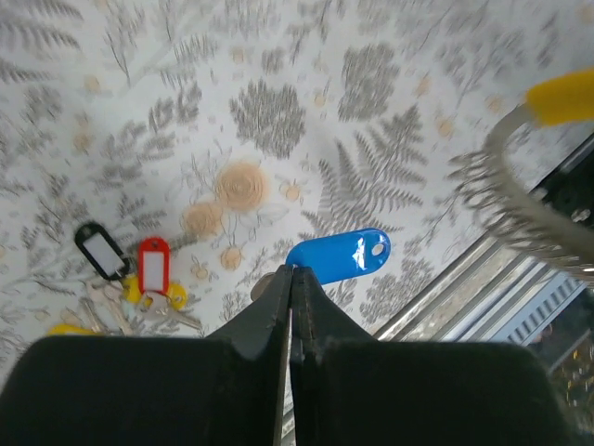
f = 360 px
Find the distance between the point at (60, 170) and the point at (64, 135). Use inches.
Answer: 1
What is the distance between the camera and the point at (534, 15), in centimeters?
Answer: 34
